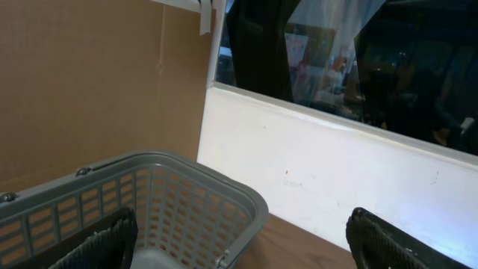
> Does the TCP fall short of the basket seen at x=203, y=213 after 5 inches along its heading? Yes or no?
yes
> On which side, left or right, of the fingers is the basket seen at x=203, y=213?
left
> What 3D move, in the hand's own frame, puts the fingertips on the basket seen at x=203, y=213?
2.9 inches left, 11.0 inches down and 11.6 inches forward
